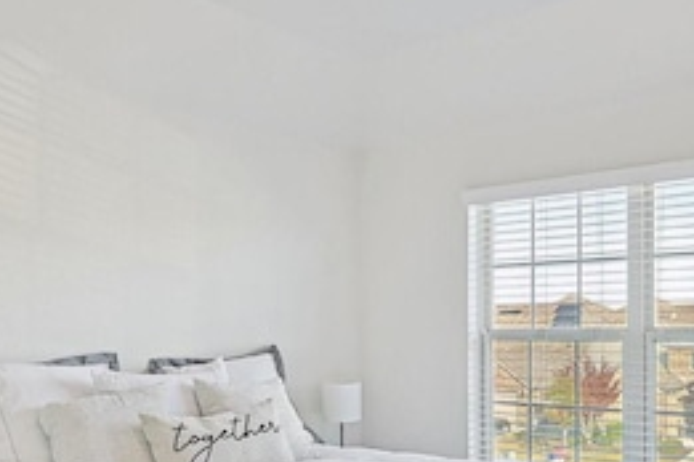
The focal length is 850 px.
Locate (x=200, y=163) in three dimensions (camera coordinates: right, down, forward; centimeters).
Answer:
(-65, -29, 404)

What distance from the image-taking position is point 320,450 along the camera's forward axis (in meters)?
3.41

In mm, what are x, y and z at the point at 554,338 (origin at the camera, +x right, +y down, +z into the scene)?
(984, 509, 3905)

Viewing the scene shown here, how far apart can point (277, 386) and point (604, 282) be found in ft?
4.99

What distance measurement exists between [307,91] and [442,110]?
660mm

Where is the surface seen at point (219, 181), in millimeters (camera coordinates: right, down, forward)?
(-577, -212, 4116)

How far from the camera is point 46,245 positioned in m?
3.43

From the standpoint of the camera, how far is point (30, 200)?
134 inches

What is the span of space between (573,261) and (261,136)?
163 cm

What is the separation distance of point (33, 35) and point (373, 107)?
1.68 m

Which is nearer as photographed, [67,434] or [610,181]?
[67,434]

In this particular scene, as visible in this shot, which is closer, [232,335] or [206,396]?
[206,396]

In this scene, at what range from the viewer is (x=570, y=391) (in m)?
3.82

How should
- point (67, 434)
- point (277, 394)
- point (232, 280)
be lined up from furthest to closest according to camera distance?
point (232, 280) → point (277, 394) → point (67, 434)

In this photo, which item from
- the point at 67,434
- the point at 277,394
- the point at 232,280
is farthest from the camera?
the point at 232,280

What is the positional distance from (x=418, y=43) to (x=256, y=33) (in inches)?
28.4

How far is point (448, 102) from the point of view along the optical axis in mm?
4187

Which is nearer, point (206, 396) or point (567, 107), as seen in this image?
point (206, 396)

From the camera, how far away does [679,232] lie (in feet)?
11.4

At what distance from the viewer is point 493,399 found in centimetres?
413

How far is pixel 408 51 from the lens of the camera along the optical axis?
4.06 m

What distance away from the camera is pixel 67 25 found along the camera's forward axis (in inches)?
135

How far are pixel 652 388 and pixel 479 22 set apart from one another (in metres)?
1.74
